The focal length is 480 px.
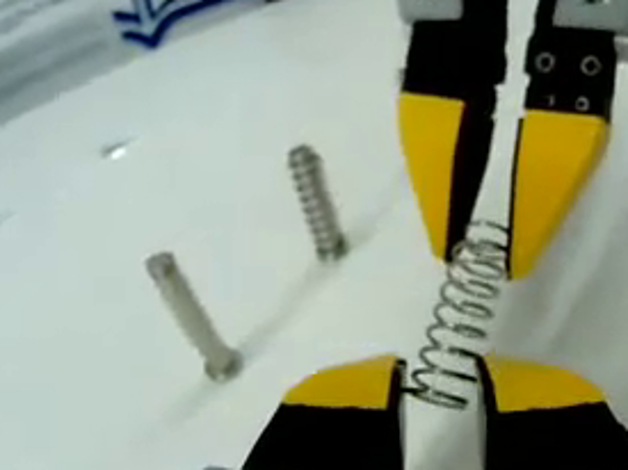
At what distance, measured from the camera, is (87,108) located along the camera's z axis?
0.70 meters

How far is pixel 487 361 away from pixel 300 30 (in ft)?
2.49

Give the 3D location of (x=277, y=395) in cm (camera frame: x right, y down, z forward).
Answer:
(-1.6, 6.3, 18.2)

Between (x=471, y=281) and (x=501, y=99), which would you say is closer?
(x=471, y=281)

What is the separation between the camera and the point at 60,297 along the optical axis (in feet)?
0.90

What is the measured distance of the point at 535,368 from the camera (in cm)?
9.5

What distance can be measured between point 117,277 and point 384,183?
173 mm

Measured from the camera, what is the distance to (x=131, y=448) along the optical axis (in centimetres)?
17.5

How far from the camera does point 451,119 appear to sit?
12.0 centimetres

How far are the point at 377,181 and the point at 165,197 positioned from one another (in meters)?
0.16

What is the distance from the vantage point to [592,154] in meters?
0.10

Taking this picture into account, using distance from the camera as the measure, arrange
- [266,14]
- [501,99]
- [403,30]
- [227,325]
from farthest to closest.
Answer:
[266,14], [403,30], [501,99], [227,325]

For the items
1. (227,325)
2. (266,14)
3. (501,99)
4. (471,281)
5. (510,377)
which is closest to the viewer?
(510,377)

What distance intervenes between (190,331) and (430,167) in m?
0.11

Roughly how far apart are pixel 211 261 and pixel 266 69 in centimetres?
39.5

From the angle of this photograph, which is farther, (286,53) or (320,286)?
(286,53)

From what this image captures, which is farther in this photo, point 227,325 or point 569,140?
point 227,325

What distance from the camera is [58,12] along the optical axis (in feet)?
5.76

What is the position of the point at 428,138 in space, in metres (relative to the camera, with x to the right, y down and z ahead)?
(0.031, -0.026, 0.126)

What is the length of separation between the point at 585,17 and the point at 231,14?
258.0 cm

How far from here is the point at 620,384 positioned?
134mm

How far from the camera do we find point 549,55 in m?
0.10

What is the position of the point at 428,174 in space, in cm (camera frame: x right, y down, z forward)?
(3.1, -1.6, 12.9)
